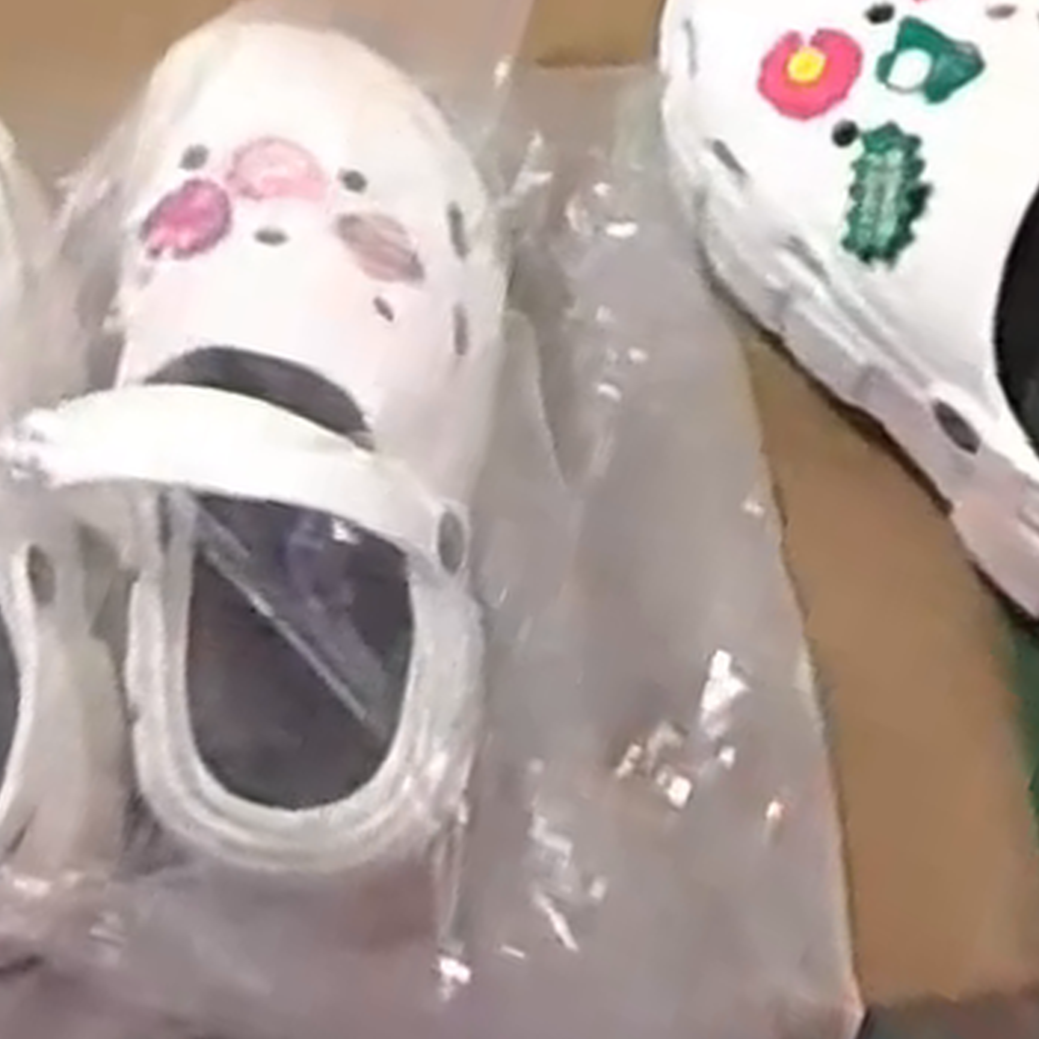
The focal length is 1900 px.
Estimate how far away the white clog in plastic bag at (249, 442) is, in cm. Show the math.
Endpoints: (271, 15), (216, 864)
Real span ≈ 21.7 cm
Span in the image = sqrt((271 - 216)^2 + (864 - 15)^2) = 851 px
Depth = focal length * real span / span in the image = 1900 * 21.7 / 851 = 48.4 cm
